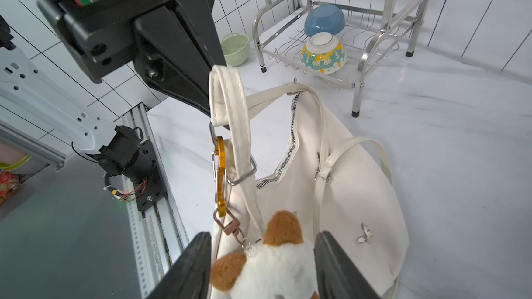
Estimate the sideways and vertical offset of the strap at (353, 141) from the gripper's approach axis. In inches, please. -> right by 4.1, down by 1.4
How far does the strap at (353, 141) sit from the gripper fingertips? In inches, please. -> 7.2
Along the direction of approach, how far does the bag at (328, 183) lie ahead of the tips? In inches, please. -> 5.2
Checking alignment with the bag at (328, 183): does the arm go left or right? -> right
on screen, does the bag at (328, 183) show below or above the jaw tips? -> above
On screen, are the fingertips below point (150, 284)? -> no
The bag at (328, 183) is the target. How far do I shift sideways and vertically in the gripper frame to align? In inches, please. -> right by 3.1, down by 3.3
